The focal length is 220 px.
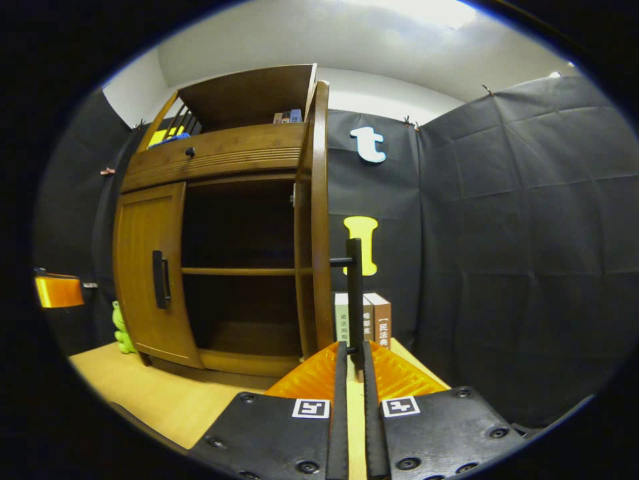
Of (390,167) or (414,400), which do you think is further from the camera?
(390,167)

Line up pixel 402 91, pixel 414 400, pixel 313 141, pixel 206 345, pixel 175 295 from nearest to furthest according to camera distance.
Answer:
pixel 414 400
pixel 313 141
pixel 175 295
pixel 206 345
pixel 402 91

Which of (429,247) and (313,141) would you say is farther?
(429,247)

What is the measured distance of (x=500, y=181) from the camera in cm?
64.8

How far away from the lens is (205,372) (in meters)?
0.522

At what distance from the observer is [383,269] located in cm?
106.9

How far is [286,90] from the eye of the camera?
2.320 feet

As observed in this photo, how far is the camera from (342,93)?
5.484ft

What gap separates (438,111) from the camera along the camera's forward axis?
1.781m

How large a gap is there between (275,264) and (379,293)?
0.590m

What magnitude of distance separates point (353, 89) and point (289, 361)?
2.517 meters

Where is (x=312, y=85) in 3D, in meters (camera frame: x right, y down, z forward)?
(-0.046, -0.567, 0.521)

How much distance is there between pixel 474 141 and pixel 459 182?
0.907 feet

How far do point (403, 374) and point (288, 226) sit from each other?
75.3 cm

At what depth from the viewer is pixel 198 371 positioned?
51.3 cm

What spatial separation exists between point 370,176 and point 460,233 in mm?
585

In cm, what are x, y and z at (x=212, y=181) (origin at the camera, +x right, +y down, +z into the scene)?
(-25.5, -15.4, 44.2)

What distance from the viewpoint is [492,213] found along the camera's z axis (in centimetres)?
69.6

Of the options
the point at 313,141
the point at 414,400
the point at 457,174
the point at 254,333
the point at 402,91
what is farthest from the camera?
the point at 402,91

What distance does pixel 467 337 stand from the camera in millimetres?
729

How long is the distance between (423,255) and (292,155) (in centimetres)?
95.0

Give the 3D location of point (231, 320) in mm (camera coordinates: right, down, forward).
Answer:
(-374, 369, 779)

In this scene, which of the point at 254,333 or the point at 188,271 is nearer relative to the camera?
the point at 188,271
